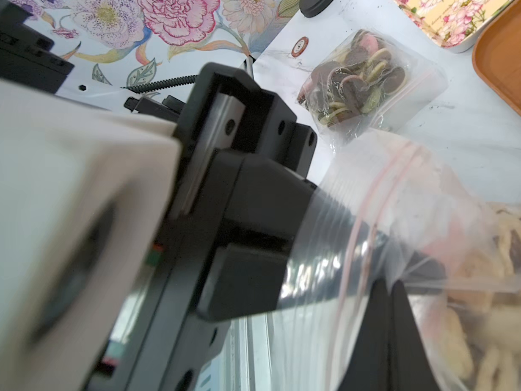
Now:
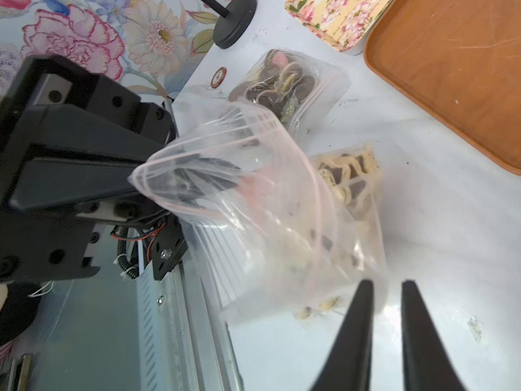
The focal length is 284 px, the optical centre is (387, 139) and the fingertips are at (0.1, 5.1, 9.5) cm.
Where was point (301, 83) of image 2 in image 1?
[392, 75]
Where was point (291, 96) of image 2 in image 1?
[379, 87]
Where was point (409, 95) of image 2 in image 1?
out of view
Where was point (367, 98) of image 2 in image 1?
[468, 108]
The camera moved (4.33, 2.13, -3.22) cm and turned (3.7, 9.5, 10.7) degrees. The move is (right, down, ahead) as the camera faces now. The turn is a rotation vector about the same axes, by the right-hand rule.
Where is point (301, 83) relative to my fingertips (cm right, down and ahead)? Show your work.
Match in image 1: (392, 75)
Lens distortion: small
Without the rotation = (392, 75) rotated by (-3.7, -9.5, -10.7) degrees = (335, 98)
Parallax in x = 335 - 301 = 34 px
Pixels from centre = 335 - 387 = -52 px
Depth = (focal length × move right - pixels from centre × move ahead) / parallax = (284 × 4.33 - (-52) × (-3.22)) / 34 = (1229.72 - 167.44) / 34 = 1062.28 / 34 = 31.2 cm
Right of the camera ≈ -9.4 cm
Down from the camera ≈ -5.7 cm
From the fingertips = (right, down, depth) - fingertips = (-9.4, -5.7, 31.2) - (0.1, 5.1, 9.5) = (-9.5, -10.8, 21.7) cm
Between the fingers? no
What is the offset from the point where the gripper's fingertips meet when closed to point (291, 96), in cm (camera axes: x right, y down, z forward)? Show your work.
Match in image 1: (379, 87)
Lens distortion: small
Without the rotation = (379, 87) rotated by (-3.7, -9.5, -10.7) degrees = (324, 112)
Parallax in x = 324 - 291 = 33 px
Pixels from centre = 324 - 387 = -63 px
Depth = (focal length × move right - pixels from centre × move ahead) / parallax = (284 × 4.33 - (-63) × (-3.22)) / 33 = (1229.72 - 202.86) / 33 = 1026.86 / 33 = 31.1 cm
Right of the camera ≈ -10.5 cm
Down from the camera ≈ -4.4 cm
From the fingertips = (right, down, depth) - fingertips = (-10.5, -4.4, 31.1) - (0.1, 5.1, 9.5) = (-10.6, -9.5, 21.6) cm
Between the fingers? no
